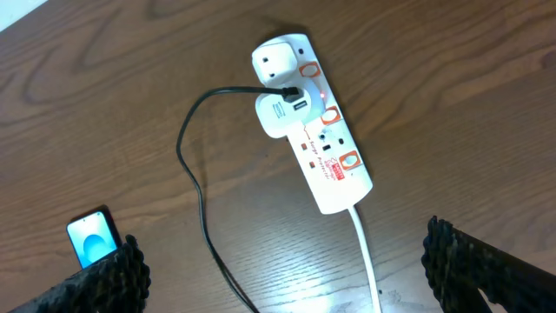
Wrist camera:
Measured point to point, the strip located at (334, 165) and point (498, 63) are 20.4 centimetres apart.
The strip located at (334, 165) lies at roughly 31.2 centimetres from the camera.
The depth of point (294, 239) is 35.4 centimetres.
